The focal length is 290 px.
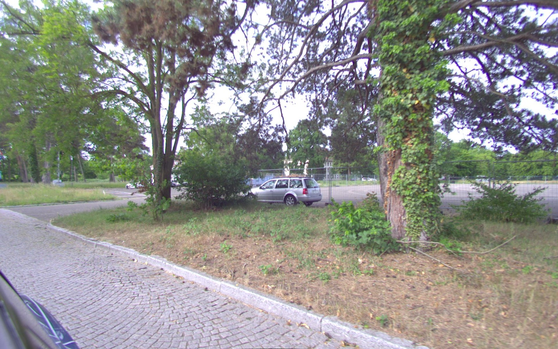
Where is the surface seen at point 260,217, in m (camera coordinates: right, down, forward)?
(-0.43, 1.31, 8.86)

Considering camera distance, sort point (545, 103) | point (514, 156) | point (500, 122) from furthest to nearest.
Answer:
point (514, 156), point (500, 122), point (545, 103)

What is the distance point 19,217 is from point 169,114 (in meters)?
8.52

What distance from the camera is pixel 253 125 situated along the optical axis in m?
11.1

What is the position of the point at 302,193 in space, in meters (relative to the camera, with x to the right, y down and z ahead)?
(1.29, 0.90, 13.25)

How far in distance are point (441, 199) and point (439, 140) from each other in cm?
87

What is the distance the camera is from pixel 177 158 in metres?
10.6

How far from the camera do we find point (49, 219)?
39.2 ft

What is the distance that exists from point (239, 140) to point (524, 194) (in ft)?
31.9

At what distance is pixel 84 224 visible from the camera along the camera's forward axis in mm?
8648

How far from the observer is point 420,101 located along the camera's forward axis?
4.22 meters

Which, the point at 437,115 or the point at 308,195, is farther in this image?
the point at 308,195

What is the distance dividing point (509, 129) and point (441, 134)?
915cm

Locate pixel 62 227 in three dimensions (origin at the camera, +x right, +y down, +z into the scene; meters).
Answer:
(-6.70, 1.66, 9.14)

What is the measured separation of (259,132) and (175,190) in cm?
413

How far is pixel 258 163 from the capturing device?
11499 millimetres

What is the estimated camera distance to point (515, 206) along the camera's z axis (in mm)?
8361

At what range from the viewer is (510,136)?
11790 millimetres

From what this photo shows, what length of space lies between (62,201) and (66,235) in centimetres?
1410

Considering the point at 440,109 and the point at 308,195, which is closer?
the point at 440,109

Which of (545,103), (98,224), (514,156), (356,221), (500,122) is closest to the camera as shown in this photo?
(356,221)

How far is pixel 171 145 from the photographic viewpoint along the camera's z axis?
12.1 m

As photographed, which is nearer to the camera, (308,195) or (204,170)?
(204,170)
